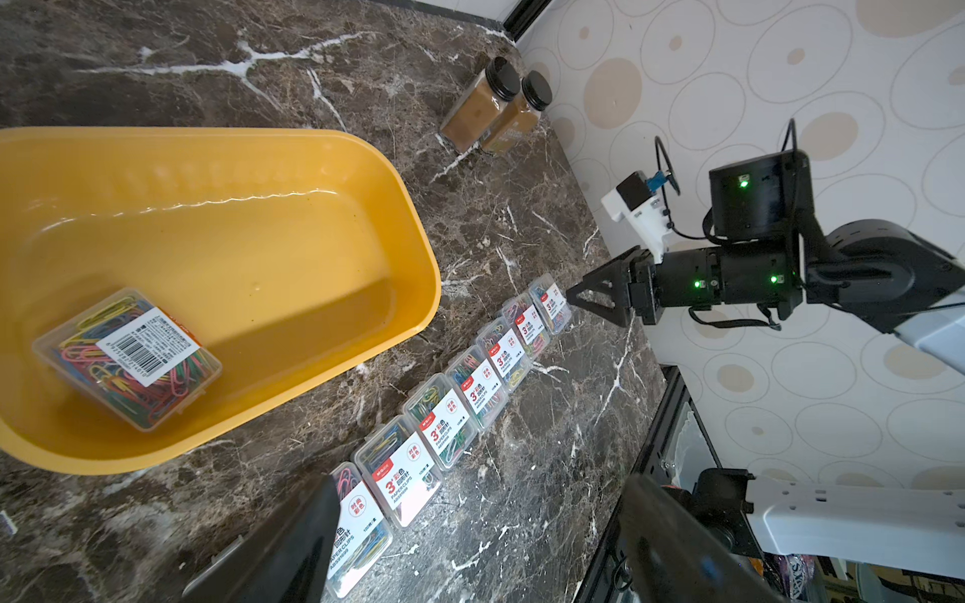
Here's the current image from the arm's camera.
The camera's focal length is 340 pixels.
(1) how far ahead of the gripper tips is the shallow yellow plastic tub located at <263, 231> along its axis
A: 115mm
B: 203mm
Solution: B
(2) side-to-side offset of the shallow yellow plastic tub located at <263, 231> from fingertips
A: 172mm right
B: 172mm left
Solution: B
(3) How much do I need to move up or down, in my own frame, to center the gripper on the shallow yellow plastic tub located at <263, 231>?
Solution: 13mm up
